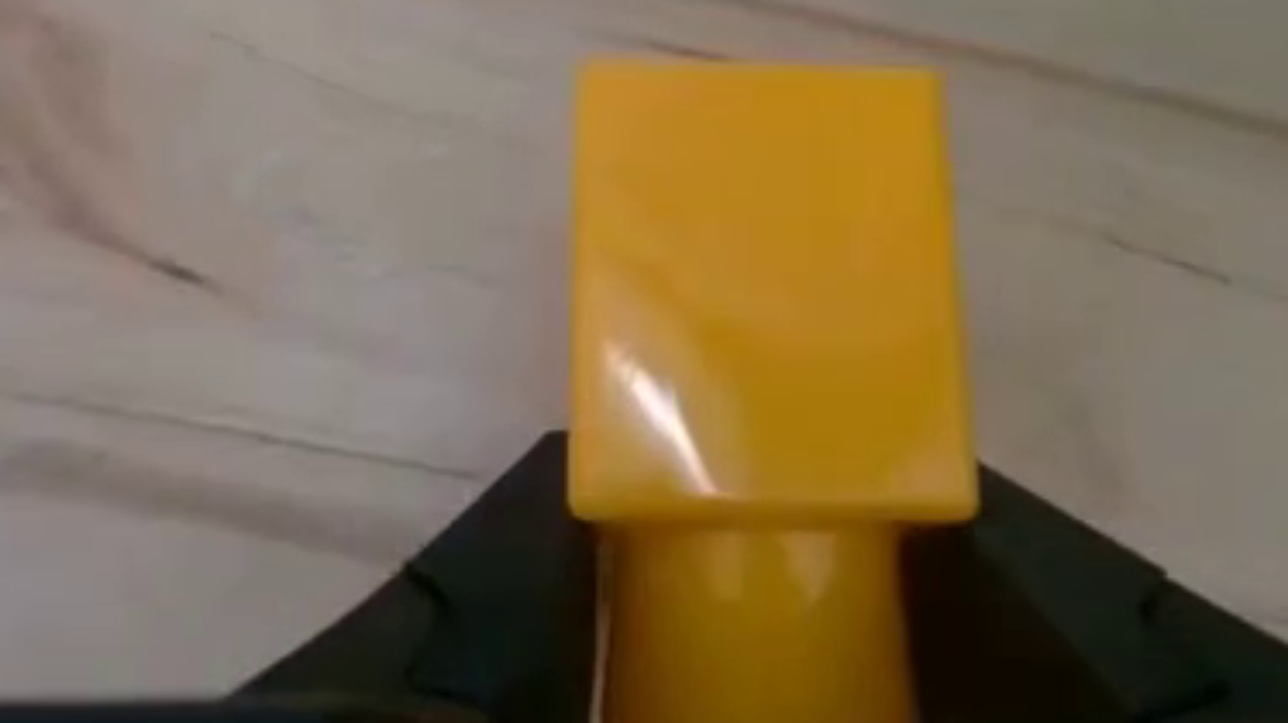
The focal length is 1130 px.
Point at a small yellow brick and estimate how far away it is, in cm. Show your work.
Pixel: (773, 321)
Edge pixels: (569, 430), (969, 430)
Apparent span = 969 - 569 = 400 px
Physical span ~ 3.2 cm
Distance = focal length * physical span / apparent span = 1130 * 3.2 / 400 = 9.0 cm
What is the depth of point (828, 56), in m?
0.132
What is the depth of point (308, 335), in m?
0.116
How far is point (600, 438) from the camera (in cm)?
8.8
